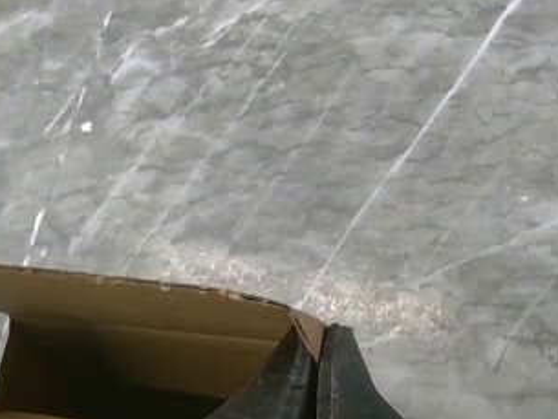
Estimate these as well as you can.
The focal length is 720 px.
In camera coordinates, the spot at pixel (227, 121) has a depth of 32 centimeters.
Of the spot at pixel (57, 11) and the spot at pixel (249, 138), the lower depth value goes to the spot at pixel (249, 138).
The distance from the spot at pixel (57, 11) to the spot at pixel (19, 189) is 9 centimeters.
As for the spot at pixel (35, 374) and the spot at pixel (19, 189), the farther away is the spot at pixel (19, 189).
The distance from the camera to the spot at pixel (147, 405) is 21 centimeters.
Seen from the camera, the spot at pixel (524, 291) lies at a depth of 25 centimeters.
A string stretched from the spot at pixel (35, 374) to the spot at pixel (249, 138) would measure 14 centimeters.
